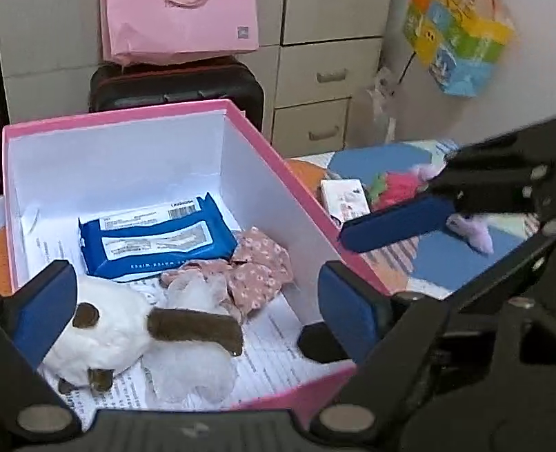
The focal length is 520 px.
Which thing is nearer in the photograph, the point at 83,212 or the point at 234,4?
the point at 83,212

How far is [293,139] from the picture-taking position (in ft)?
4.852

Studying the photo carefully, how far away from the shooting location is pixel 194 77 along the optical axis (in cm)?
101.2

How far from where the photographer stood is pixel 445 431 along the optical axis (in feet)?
0.202

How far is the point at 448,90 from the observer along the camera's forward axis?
106.1cm

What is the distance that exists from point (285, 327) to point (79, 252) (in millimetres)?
189

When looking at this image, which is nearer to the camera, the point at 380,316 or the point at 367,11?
the point at 380,316

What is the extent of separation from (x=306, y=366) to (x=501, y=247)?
267 millimetres

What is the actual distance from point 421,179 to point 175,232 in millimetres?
249

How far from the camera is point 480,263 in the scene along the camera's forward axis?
0.489 meters

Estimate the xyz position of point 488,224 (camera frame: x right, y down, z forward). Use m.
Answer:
(0.234, 0.005, 0.538)

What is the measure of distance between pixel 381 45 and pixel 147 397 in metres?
1.316

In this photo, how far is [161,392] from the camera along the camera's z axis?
0.323 metres

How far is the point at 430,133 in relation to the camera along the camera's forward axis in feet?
4.340

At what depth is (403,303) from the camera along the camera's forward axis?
0.373 ft

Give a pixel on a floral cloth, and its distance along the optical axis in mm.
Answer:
(259, 269), 387 mm

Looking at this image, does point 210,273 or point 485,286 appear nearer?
point 485,286

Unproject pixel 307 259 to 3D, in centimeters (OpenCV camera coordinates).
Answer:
(2.2, 2.4, 37.6)
